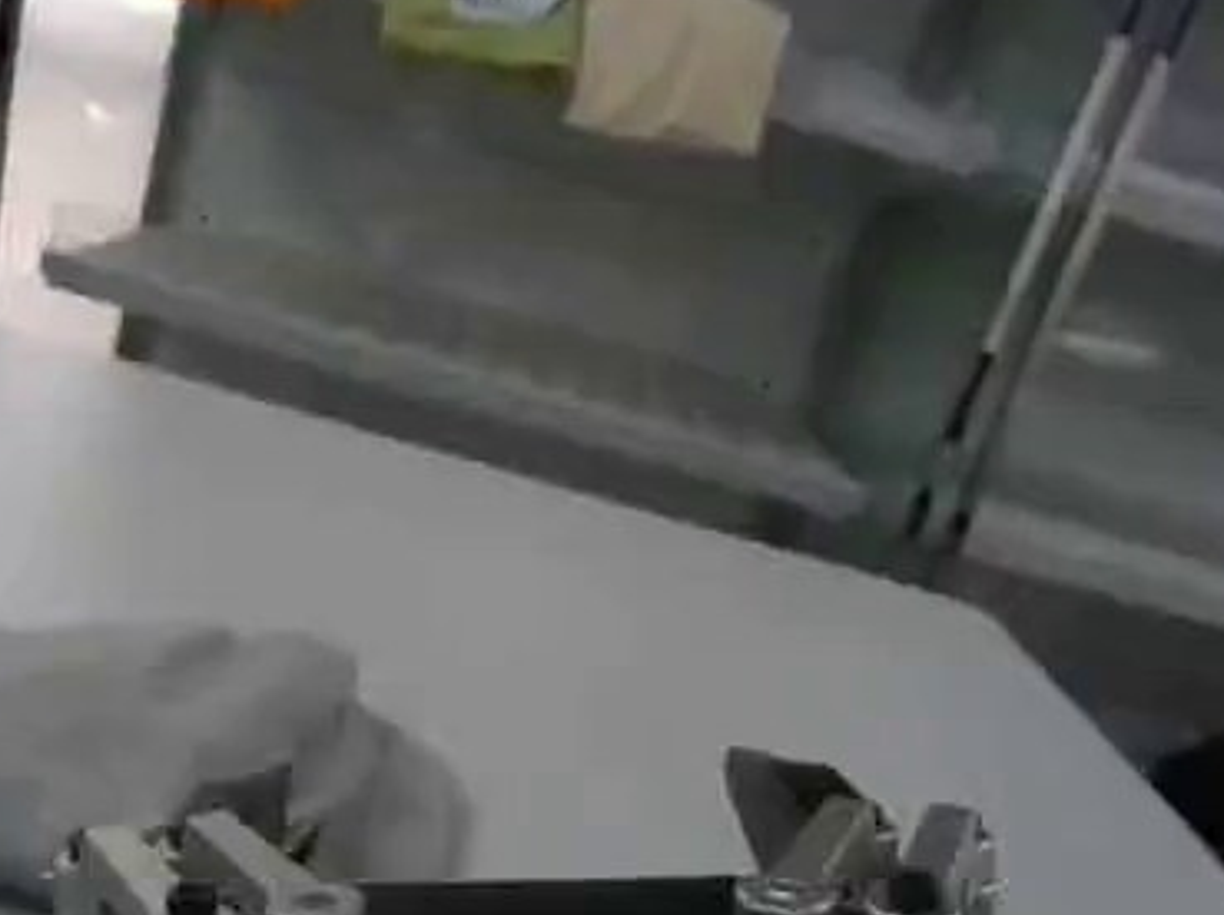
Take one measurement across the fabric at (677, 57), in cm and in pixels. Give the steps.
Physical span ≈ 18.4 cm
Edges: (584, 39), (773, 77)
Apparent span = √((773 - 584)² + (77 - 39)²) = 193 px
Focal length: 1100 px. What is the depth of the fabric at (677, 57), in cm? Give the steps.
Depth = focal length · physical span / apparent span = 1100 · 18.4 / 193 = 104.9 cm
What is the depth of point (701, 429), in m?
1.205
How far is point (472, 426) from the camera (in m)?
1.508
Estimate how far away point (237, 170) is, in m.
1.469
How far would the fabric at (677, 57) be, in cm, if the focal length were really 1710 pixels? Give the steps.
Depth = focal length · physical span / apparent span = 1710 · 18.4 / 193 = 163.0 cm
